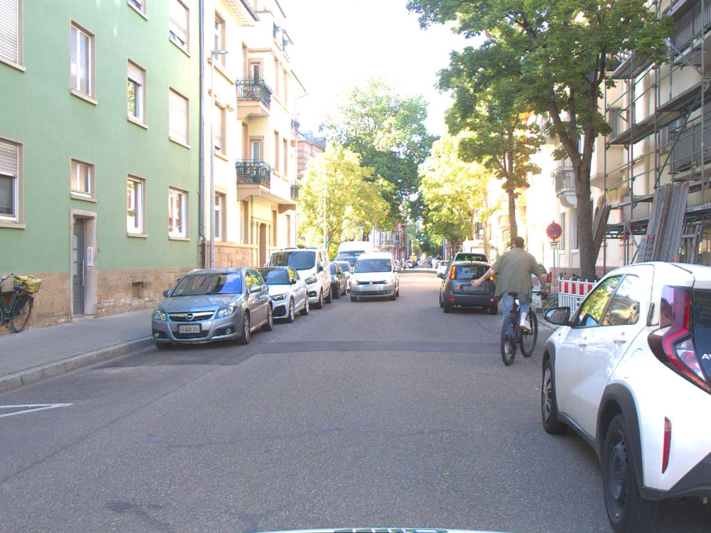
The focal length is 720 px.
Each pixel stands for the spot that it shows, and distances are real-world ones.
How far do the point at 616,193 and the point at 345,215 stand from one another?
34.0m

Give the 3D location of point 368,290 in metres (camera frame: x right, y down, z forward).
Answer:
(0.48, 0.86, 27.27)

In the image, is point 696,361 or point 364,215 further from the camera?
point 364,215

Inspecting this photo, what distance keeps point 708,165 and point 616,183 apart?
32.9 ft

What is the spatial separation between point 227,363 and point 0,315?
186 inches

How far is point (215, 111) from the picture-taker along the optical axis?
88.7 ft

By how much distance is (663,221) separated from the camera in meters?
15.0

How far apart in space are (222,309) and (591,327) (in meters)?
8.55

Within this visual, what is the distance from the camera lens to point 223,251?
28.2m

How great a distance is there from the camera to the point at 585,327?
5703 millimetres

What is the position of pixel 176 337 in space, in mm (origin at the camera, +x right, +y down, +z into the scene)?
(-3221, 1218, 12907)

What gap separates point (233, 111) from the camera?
29.7 meters

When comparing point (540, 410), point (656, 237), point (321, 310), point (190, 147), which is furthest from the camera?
point (190, 147)

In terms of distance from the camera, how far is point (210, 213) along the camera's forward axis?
26.6m

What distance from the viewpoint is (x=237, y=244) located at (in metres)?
30.2

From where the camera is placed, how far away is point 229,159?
95.0ft

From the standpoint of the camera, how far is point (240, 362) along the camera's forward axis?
36.6 ft

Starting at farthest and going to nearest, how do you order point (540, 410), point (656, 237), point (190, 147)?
point (190, 147) → point (656, 237) → point (540, 410)

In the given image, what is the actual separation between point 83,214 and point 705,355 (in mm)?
15355

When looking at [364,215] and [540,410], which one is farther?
[364,215]

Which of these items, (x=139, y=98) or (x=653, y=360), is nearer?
(x=653, y=360)

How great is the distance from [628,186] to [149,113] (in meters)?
16.1

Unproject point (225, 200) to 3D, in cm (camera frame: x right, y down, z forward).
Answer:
(-526, -252, 2886)
